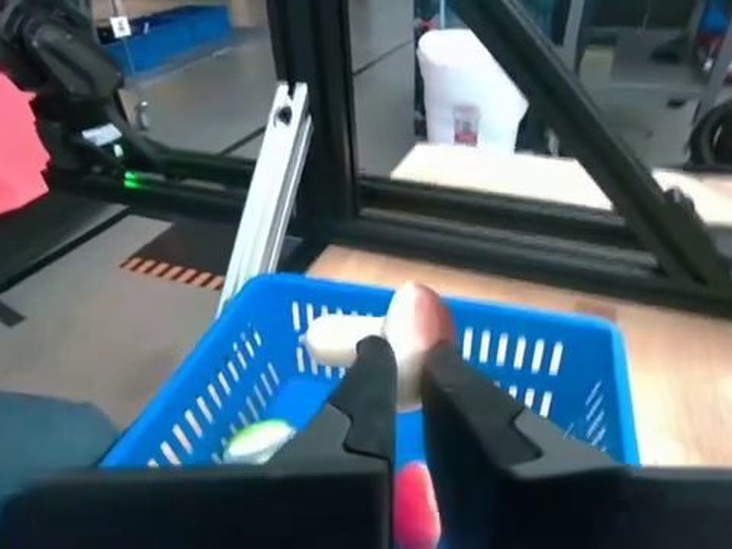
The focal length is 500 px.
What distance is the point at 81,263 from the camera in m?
1.935

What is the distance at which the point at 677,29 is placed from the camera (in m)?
2.619

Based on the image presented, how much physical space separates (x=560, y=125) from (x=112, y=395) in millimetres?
1454

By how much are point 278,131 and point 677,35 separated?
3116 mm

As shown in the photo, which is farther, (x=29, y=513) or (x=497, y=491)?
(x=497, y=491)

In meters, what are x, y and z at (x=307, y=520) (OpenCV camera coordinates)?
(-0.004, 0.018, 0.036)

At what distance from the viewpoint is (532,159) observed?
0.442 meters

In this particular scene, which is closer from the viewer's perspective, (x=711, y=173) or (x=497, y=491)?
(x=497, y=491)

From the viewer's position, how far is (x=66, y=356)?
151.9 centimetres

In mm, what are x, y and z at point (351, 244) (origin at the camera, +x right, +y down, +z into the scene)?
(-10, -20, 336)

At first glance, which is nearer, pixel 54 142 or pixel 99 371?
pixel 54 142

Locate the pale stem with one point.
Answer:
(328, 339)

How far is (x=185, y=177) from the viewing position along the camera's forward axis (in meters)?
0.425

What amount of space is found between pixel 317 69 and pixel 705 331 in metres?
0.253

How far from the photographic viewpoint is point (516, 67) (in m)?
0.232

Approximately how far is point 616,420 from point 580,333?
0.126 ft

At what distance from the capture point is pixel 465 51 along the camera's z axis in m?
1.850

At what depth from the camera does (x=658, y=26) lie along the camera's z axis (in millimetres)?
2624
